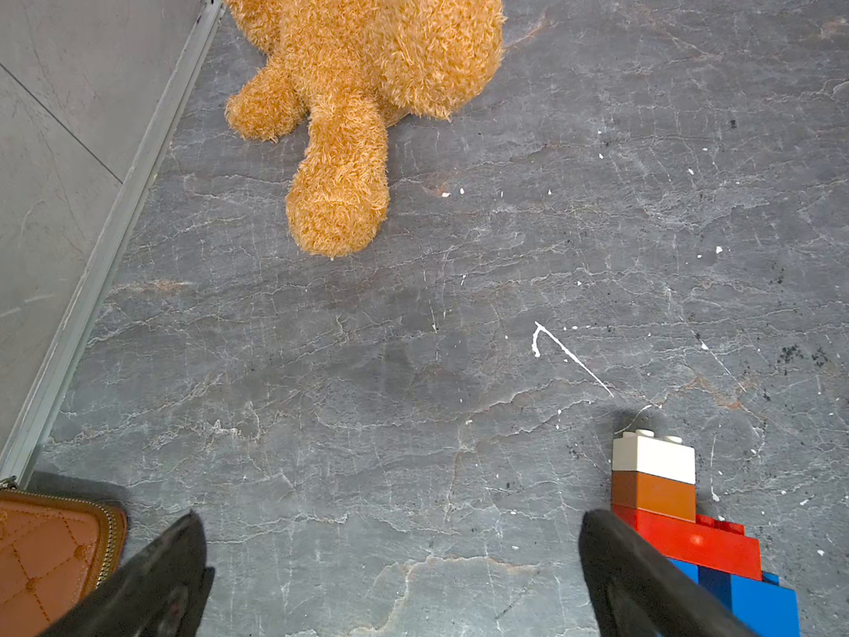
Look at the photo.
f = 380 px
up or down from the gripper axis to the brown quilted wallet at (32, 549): Down
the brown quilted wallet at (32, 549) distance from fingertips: 26.6 cm
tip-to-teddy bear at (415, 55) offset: Right 1.0 cm, up 11.7 cm and forward 18.1 cm
